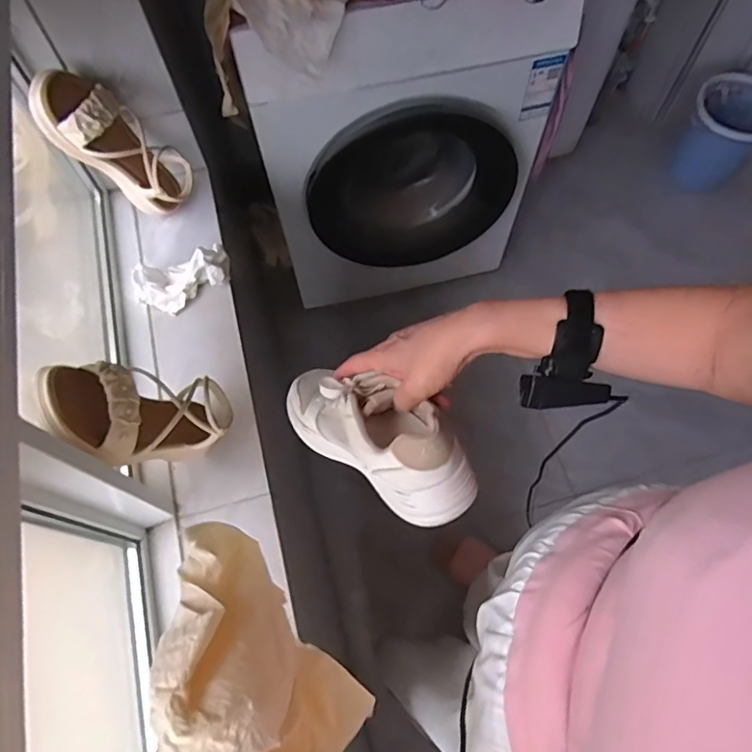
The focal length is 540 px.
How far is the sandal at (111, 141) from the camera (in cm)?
79.9
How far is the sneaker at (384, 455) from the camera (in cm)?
52.5
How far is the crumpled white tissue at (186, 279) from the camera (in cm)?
84.0
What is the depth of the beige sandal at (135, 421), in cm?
61.8
